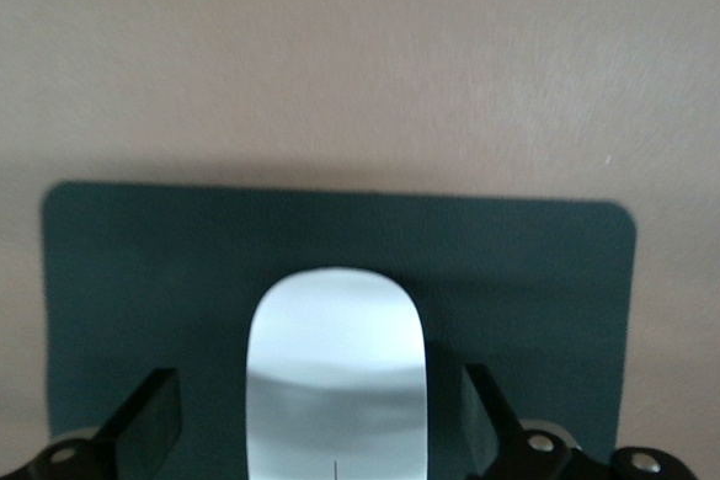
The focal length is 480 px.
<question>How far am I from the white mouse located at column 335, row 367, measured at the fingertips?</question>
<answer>15 millimeters</answer>
